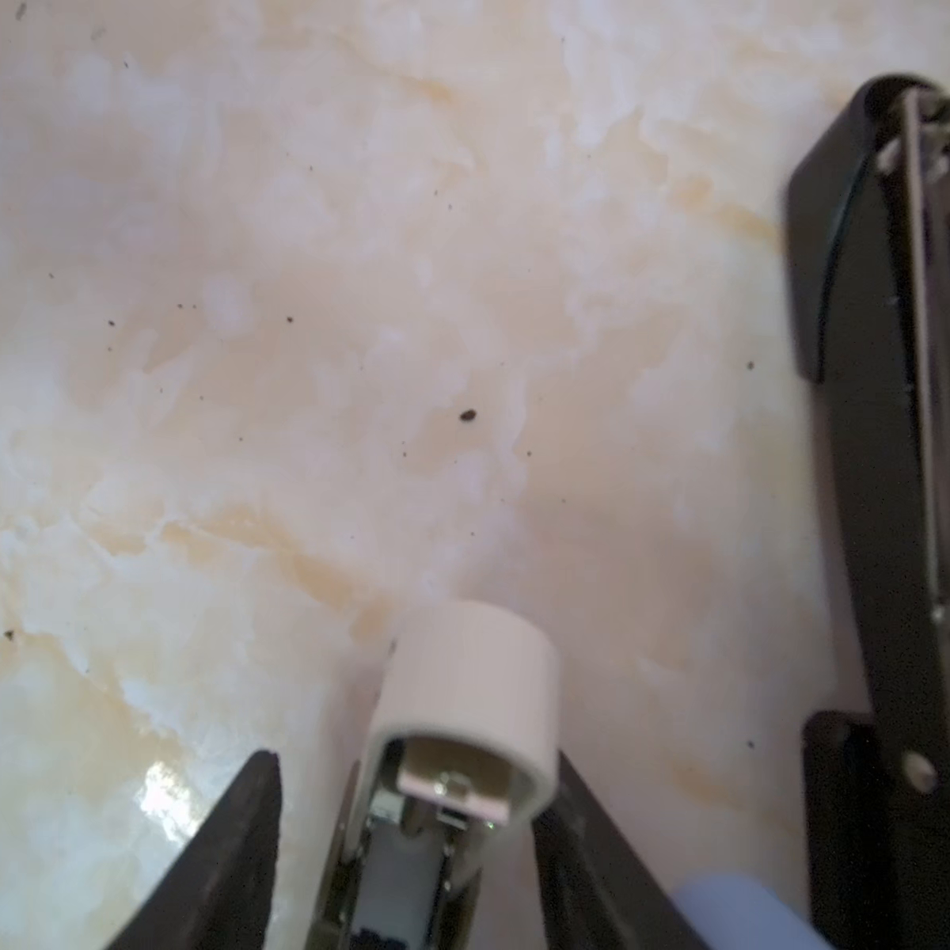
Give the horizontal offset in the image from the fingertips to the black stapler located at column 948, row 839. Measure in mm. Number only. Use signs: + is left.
-97
